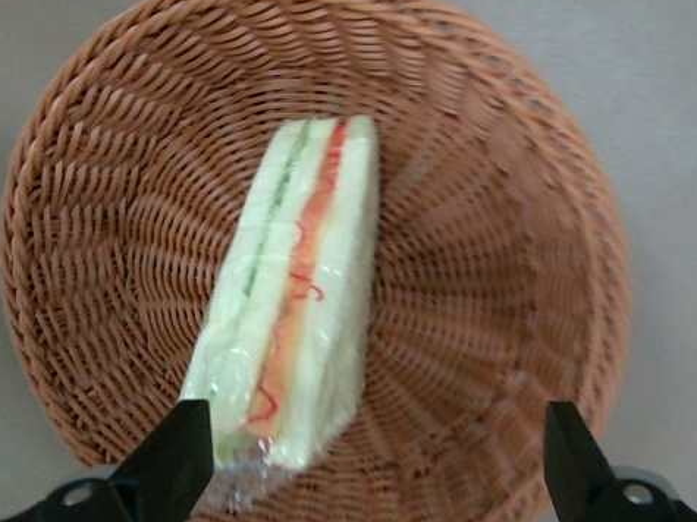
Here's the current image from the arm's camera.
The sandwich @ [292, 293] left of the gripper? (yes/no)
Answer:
Yes
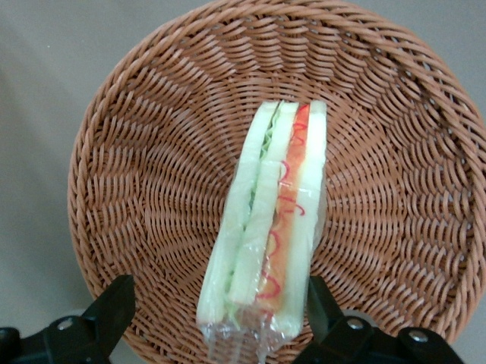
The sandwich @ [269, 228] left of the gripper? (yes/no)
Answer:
No
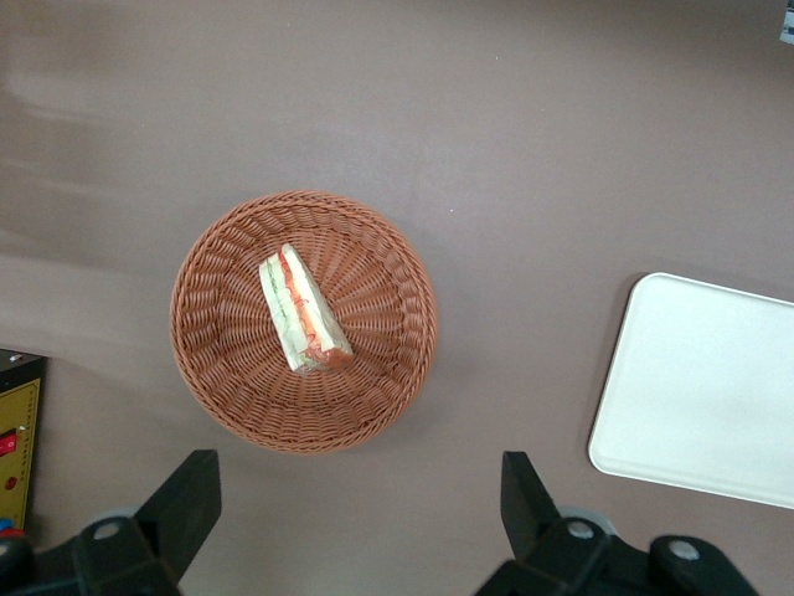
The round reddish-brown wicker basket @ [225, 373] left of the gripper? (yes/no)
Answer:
Yes
